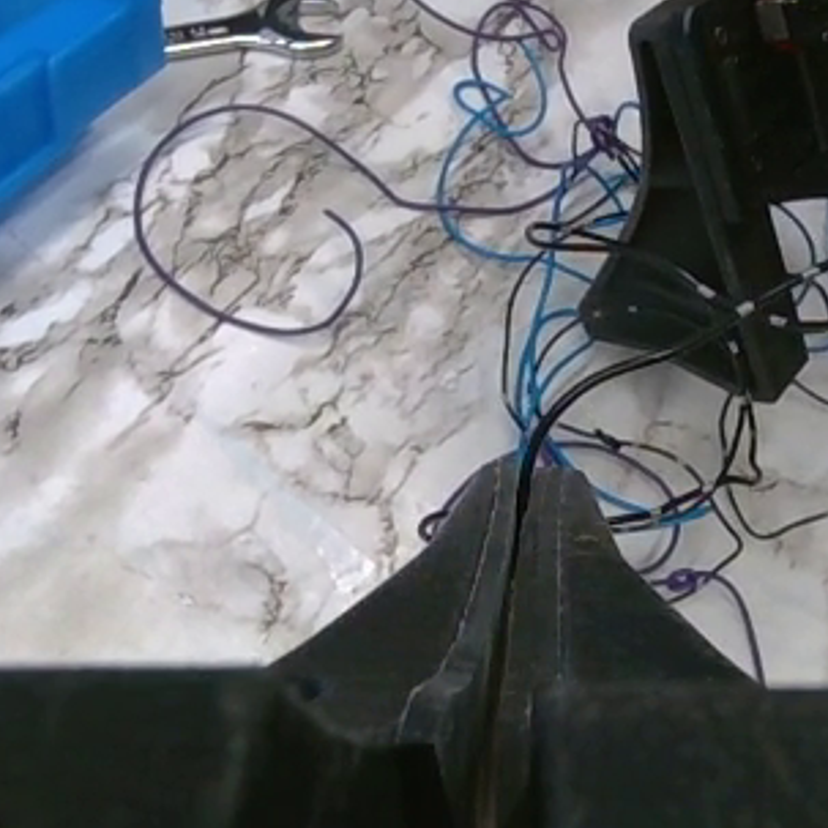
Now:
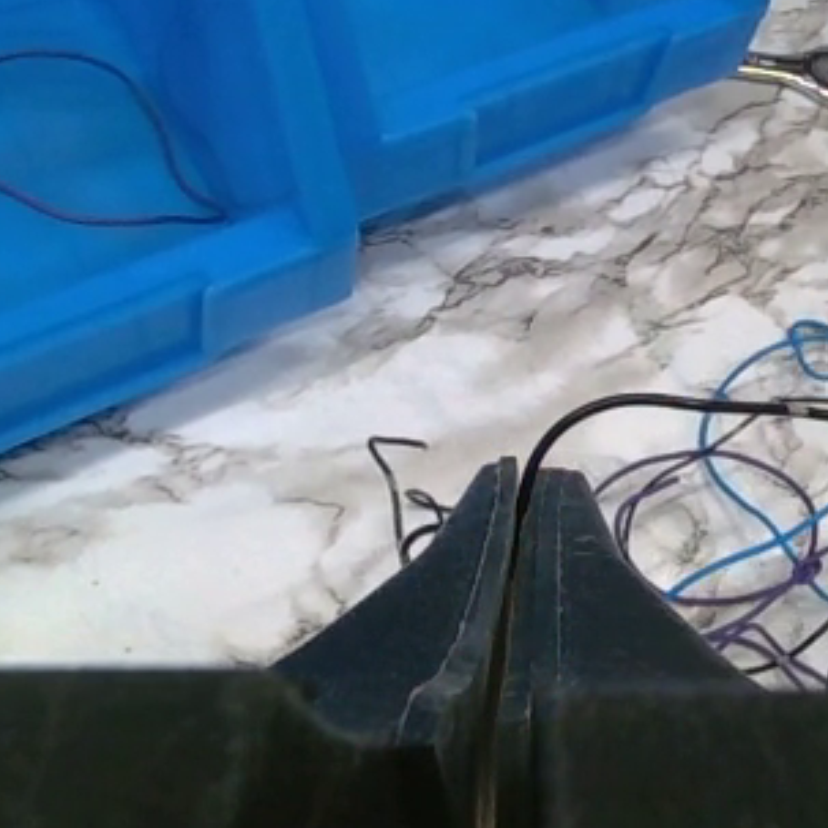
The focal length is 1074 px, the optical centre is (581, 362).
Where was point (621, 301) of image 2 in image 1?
[120, 362]
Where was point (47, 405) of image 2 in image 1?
out of view
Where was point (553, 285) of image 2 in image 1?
[33, 373]
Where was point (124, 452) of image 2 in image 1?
out of view
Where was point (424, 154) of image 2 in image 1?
out of view
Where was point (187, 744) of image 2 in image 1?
on the gripper
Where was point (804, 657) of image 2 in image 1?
hidden
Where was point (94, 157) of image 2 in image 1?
out of view
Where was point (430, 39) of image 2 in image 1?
out of view
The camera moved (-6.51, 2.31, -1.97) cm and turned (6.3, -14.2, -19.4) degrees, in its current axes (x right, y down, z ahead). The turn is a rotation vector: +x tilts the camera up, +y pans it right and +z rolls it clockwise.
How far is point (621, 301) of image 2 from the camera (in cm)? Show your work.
Match in image 1: (120, 362)
Lens distortion: small
With the camera's turn undone = (120, 362) rotated by (-6.3, 14.2, 19.4) degrees = (411, 375)
Shift in x = 411 - 621 = -210 px
Pixels from centre = 411 - 581 = -170 px
Depth = (focal length · move right - pixels from centre · move ahead) / shift = (1074 · (-6.51) - (-170) · (-1.97)) / (-210) = (-6991.74 - 334.9) / (-210) = -7326.64 / (-210) = 34.9 cm
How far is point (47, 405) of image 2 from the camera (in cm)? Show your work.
Match in image 1: out of view, so can't triangulate
Depth ≈ 25.4 cm
